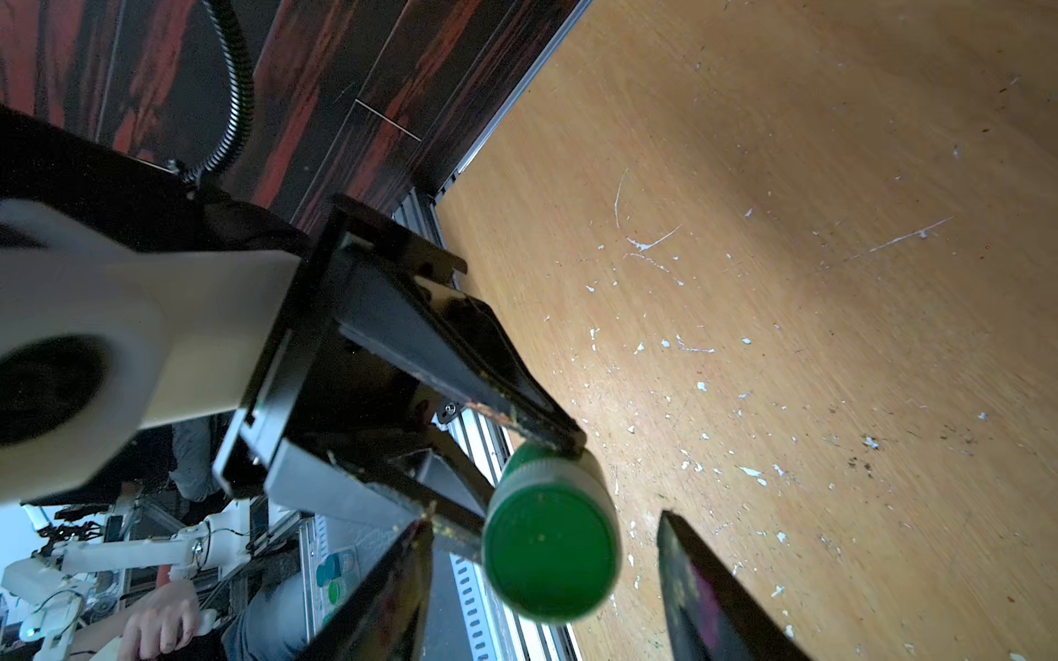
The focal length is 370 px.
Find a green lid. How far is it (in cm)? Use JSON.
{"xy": [549, 542], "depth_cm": 8.1}
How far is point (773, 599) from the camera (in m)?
0.28
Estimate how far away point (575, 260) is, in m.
0.44
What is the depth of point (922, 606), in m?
0.23
